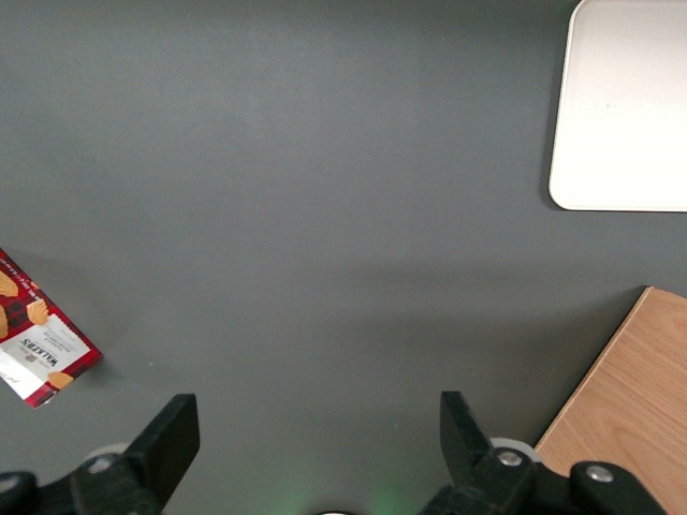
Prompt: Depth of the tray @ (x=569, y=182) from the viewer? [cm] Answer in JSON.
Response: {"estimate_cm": 56.2}

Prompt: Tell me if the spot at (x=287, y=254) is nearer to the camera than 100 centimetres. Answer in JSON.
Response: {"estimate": true}

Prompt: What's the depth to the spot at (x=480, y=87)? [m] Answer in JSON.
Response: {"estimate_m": 0.535}

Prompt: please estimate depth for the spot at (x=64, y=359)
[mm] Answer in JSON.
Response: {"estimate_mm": 572}

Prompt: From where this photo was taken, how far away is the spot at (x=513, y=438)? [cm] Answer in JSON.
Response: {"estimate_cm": 65.9}

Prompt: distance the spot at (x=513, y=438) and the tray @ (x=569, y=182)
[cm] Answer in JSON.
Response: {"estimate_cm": 40.2}

